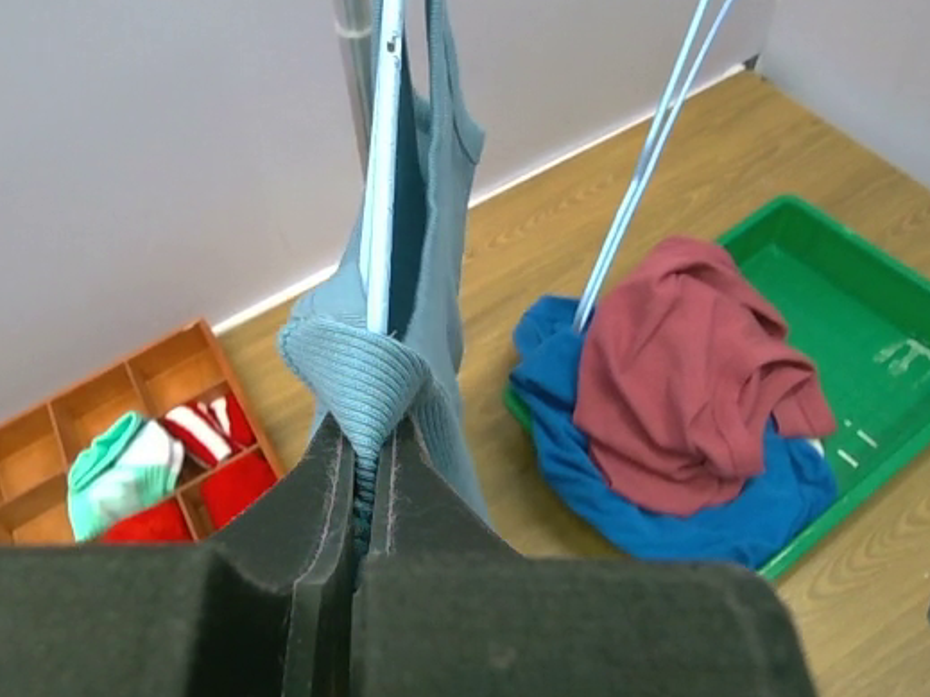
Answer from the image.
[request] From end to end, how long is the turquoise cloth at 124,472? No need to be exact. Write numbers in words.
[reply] one hundred five millimetres
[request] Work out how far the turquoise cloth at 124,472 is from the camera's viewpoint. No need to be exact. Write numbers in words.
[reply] six hundred four millimetres
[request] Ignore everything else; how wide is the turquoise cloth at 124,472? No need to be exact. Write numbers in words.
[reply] seventy-four millimetres
